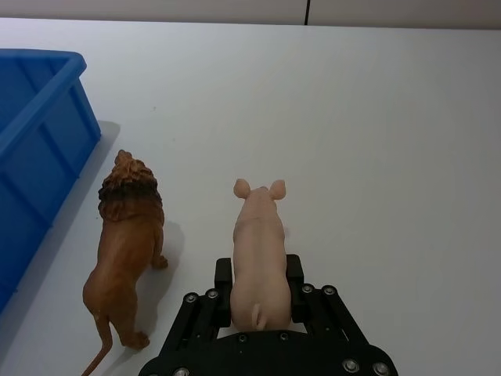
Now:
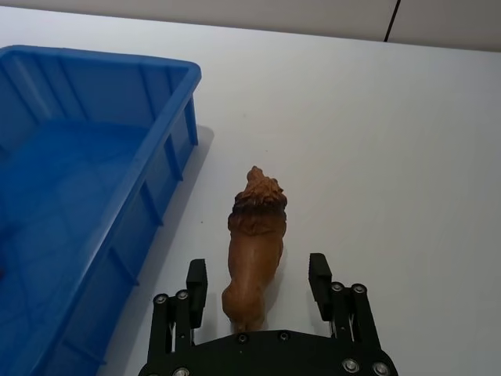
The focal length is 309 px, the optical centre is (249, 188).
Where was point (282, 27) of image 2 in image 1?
[202, 18]
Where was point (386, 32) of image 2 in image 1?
[304, 15]
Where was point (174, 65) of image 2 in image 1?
[55, 56]
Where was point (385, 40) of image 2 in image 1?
[305, 23]
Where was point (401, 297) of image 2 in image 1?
hidden
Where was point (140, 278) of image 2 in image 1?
[21, 284]
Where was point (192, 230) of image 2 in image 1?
[86, 228]
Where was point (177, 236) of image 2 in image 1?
[68, 236]
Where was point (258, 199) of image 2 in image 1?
[117, 182]
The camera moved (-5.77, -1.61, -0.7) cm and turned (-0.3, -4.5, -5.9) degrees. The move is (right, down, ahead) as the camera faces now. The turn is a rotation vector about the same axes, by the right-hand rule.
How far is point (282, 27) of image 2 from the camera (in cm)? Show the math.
Same point in image 1: (202, 18)
Lens distortion: small
Without the rotation = (202, 18) rotated by (0.3, 4.5, 5.9) degrees = (244, 14)
Disparity in x = 244 − 282 = -38 px
Pixels from centre = 244 − 249 = -5 px
Depth = (focal length × move right − pixels from centre × move ahead) / disparity = (309 × (-5.77) − (-5) × (-0.7)) / (-38) = (-1782.93 − 3.5) / (-38) = -1786.43 / (-38) = 47.0 cm
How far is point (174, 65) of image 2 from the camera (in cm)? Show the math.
Same point in image 1: (55, 56)
Lens distortion: small
Without the rotation = (55, 56) rotated by (0.3, 4.5, 5.9) degrees = (101, 42)
Disparity in x = 101 − 174 = -73 px
Pixels from centre = 101 − 249 = -148 px
Depth = (focal length × move right − pixels from centre × move ahead) / disparity = (309 × (-5.77) − (-148) × (-0.7)) / (-73) = (-1782.93 − 103.6) / (-73) = -1886.53 / (-73) = 25.8 cm
